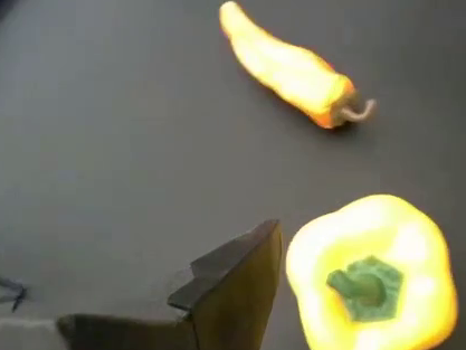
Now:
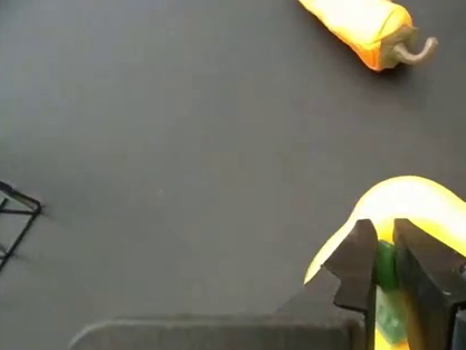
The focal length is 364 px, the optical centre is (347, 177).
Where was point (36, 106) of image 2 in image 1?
[7, 194]
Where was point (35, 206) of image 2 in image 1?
[20, 291]
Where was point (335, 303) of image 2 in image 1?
on the gripper
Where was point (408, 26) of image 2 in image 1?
[351, 91]
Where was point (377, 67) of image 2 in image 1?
[328, 126]
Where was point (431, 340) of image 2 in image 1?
on the gripper
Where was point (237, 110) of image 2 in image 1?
[209, 175]
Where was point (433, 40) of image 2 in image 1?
[373, 102]
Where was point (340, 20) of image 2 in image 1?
[293, 91]
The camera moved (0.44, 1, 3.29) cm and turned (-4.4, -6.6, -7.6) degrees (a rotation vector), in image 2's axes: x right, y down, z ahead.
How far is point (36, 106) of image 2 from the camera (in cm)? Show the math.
In image 1: (7, 194)
Lens distortion: small
Corrected for the turn = (7, 194) rotated by (4.4, 6.6, 7.6) degrees = (79, 127)
Parallax in x = 79 - 36 = 43 px
Pixels from centre = 79 - 347 = -268 px
Depth = (focal length * move right - pixels from centre * move ahead) / parallax = (364 * 0.44 - (-268) * 3.29) / 43 = (160.16 - (-881.72)) / 43 = 1041.88 / 43 = 24.2 cm
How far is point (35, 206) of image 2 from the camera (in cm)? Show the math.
In image 1: (20, 291)
Lens distortion: small
Corrected for the turn = (20, 291) rotated by (4.4, 6.6, 7.6) degrees = (84, 216)
Parallax in x = 84 - 35 = 49 px
Pixels from centre = 84 - 347 = -263 px
Depth = (focal length * move right - pixels from centre * move ahead) / parallax = (364 * 0.44 - (-263) * 3.29) / 49 = (160.16 - (-865.27)) / 49 = 1025.43 / 49 = 20.9 cm
